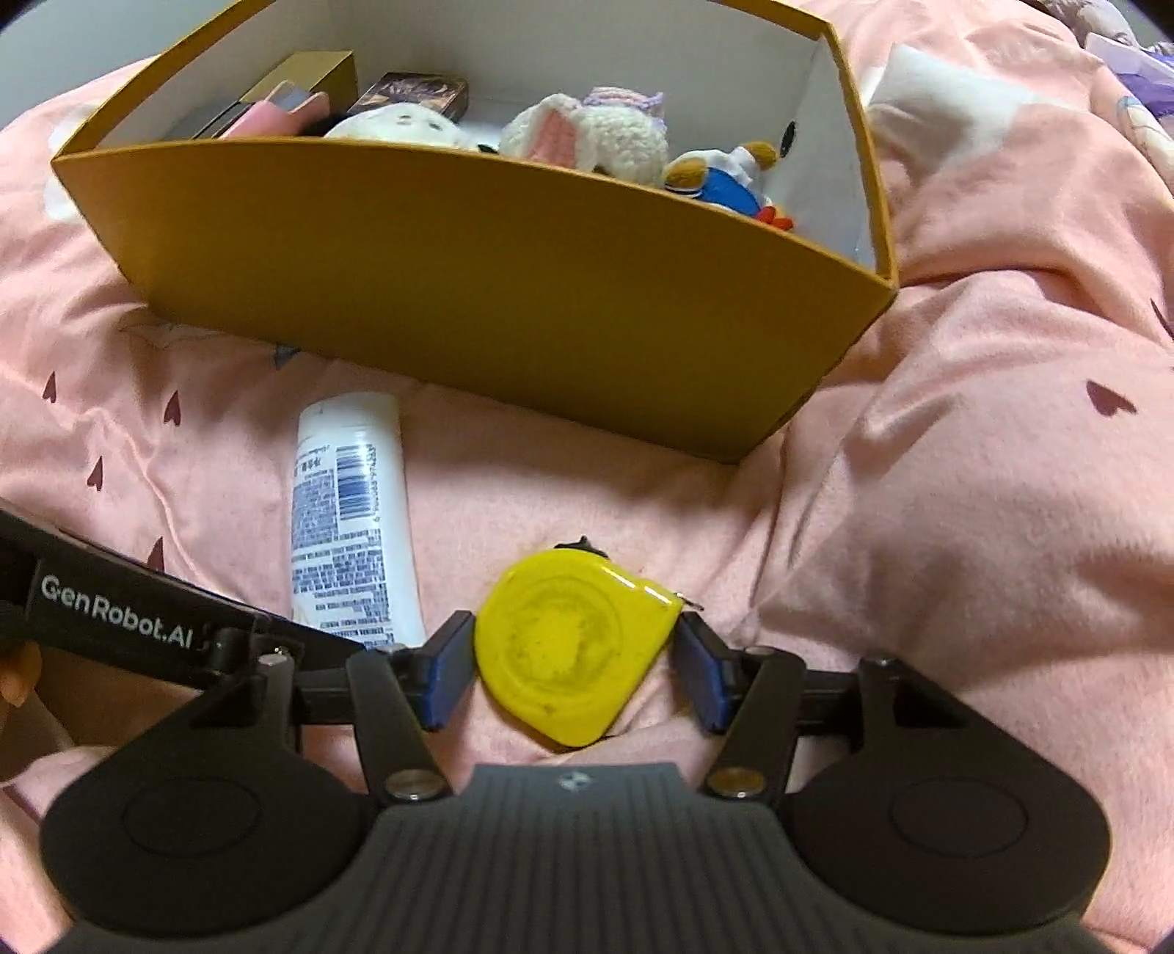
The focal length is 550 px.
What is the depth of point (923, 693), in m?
0.07
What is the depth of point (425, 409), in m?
0.20
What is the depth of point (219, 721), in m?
0.06
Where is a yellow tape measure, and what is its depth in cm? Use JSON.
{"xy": [569, 634], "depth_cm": 13.4}
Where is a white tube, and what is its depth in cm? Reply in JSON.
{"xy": [352, 561], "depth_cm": 16.5}
